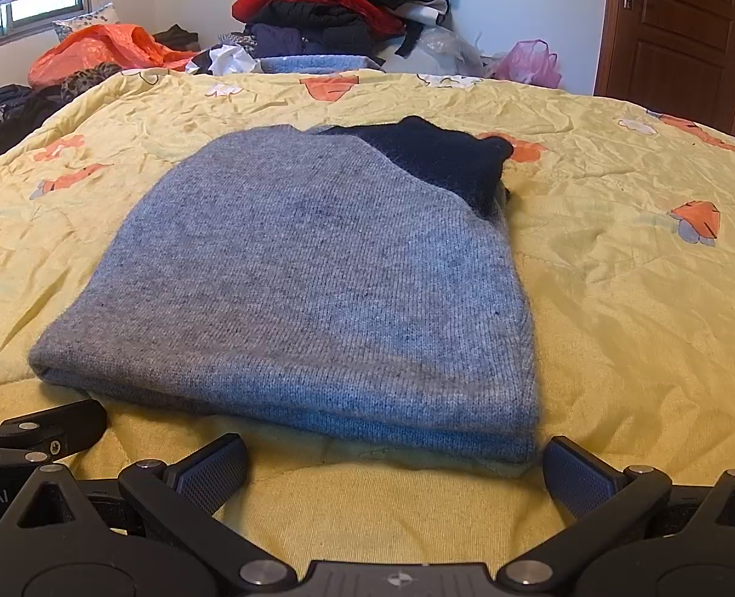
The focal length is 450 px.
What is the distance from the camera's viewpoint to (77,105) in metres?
0.583

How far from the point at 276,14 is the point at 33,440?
5.951ft

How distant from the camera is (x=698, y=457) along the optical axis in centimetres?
12.6

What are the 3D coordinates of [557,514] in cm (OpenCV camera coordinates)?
(5.8, 6.6, 11.8)

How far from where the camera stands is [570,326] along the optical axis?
0.187 meters

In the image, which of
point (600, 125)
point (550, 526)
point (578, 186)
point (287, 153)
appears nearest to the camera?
point (550, 526)

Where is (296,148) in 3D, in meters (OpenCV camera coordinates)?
(-0.044, -0.093, 0.266)

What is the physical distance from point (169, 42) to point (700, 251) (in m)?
2.811

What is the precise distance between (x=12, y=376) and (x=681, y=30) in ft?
8.505

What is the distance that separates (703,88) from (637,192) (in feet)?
7.343

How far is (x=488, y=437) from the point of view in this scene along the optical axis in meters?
0.127

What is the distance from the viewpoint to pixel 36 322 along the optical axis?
0.204 meters

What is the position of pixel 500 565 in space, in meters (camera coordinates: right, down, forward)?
(0.036, 0.074, 0.105)

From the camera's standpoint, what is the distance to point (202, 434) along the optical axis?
0.481 feet

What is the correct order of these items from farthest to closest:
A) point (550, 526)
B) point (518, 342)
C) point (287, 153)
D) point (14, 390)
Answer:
point (287, 153) → point (14, 390) → point (518, 342) → point (550, 526)

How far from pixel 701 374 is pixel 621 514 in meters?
0.139

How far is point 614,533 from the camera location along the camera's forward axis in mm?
59

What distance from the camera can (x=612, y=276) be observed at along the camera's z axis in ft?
0.720

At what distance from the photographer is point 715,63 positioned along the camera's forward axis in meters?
1.548

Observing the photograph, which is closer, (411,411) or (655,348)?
(411,411)

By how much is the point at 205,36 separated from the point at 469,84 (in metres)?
2.403

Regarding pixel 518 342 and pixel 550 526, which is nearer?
pixel 550 526

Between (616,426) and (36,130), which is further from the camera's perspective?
(36,130)
